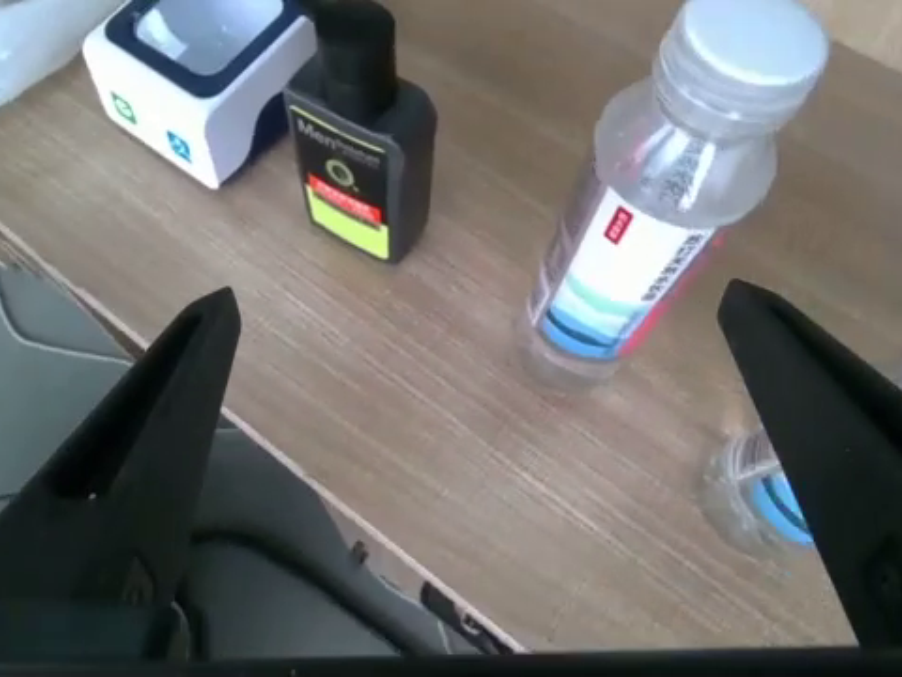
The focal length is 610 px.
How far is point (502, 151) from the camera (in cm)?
38.8
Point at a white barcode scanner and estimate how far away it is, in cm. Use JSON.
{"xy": [194, 59], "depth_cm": 33.2}
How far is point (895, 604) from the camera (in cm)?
7.7
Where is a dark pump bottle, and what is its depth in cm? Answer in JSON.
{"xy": [361, 113], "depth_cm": 26.8}
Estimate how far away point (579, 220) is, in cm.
22.6
